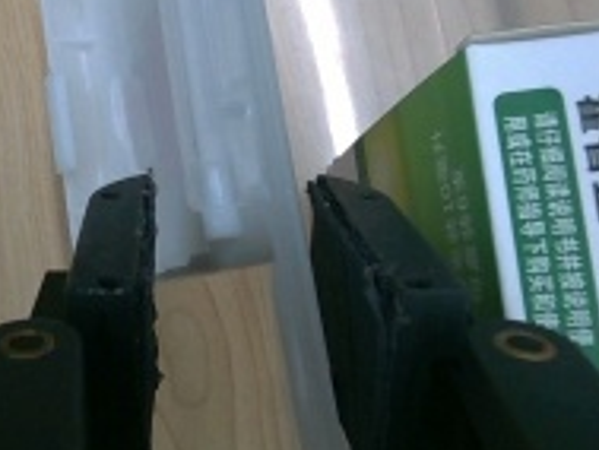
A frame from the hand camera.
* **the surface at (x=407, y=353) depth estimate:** 7.4 cm
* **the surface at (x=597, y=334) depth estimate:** 9.3 cm
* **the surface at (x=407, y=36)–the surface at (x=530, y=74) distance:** 10.3 cm
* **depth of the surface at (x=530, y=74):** 9.5 cm
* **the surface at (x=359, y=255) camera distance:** 8.2 cm
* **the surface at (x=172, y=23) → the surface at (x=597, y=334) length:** 6.6 cm
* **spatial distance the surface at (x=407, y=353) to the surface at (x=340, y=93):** 12.5 cm
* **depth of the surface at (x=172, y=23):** 8.8 cm
